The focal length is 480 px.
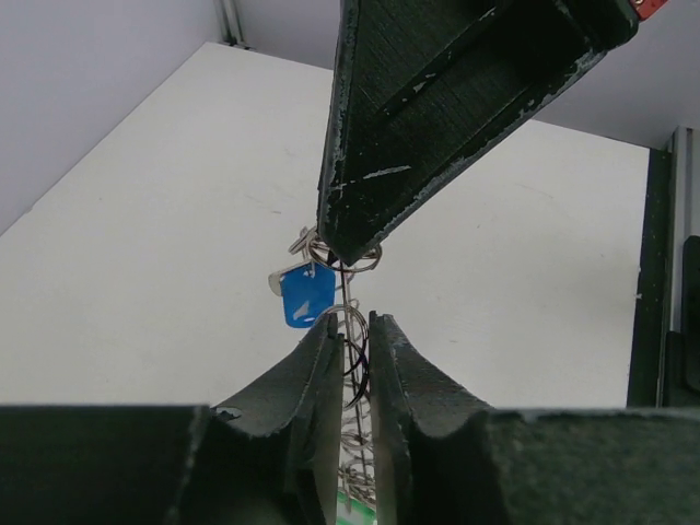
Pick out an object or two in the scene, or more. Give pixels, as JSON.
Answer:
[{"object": "blue-tagged key", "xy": [307, 296]}]

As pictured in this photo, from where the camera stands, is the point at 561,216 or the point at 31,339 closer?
the point at 31,339

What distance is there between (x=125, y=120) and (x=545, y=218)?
576 millimetres

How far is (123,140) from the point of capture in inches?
25.37

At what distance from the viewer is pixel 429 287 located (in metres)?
0.51

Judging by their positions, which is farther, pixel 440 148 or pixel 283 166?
pixel 283 166

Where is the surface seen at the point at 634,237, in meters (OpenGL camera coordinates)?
(0.339, 0.029, -0.550)

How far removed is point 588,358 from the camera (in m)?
0.46

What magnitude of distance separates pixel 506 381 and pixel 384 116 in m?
0.39

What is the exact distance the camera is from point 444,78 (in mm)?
117

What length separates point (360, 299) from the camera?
0.50 metres

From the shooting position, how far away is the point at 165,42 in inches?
27.46

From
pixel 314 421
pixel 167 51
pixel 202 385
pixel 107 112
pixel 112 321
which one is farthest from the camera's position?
pixel 167 51

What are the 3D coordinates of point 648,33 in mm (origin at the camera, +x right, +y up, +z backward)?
(386, 296, -598)

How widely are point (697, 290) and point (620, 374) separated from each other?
0.14 metres

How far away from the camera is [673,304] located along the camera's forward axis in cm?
50.8

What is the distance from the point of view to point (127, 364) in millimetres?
461

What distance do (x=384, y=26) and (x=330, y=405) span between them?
0.09 meters
